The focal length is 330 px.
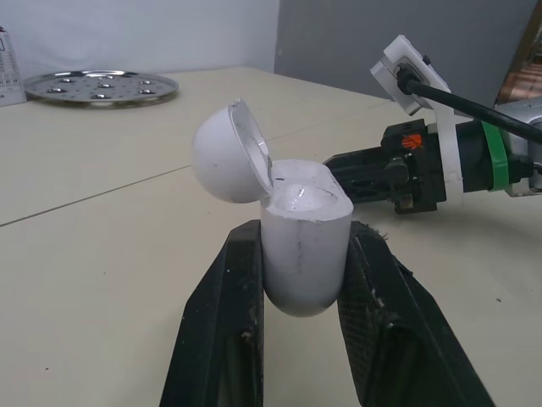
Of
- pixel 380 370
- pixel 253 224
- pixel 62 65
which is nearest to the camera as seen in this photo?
pixel 380 370

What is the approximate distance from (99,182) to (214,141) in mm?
224

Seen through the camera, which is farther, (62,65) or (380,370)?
(62,65)

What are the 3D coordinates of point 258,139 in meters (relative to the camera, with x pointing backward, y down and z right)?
(-0.084, -0.016, -0.003)

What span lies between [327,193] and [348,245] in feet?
0.043

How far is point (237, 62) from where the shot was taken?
781mm

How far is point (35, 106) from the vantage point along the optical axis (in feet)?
1.356

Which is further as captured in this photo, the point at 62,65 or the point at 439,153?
the point at 62,65

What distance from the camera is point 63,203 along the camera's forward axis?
0.233 metres

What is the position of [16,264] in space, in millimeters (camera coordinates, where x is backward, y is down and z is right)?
(-180, 34, -139)

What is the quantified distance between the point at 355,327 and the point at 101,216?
0.206 meters

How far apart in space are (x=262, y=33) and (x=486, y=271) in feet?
2.464

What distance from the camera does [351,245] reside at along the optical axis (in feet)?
0.251

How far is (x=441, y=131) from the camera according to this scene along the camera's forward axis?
201 mm

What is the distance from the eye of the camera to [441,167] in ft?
0.672

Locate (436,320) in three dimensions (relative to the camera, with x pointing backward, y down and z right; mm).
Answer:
(-61, 22, 31)

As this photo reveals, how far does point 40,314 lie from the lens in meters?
0.153

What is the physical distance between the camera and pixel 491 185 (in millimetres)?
204

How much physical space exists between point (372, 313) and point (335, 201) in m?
0.025

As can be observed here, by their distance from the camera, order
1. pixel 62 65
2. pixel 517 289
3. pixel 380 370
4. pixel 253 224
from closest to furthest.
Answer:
pixel 380 370, pixel 253 224, pixel 517 289, pixel 62 65

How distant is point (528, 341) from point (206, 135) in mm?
194

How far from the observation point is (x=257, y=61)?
810 mm
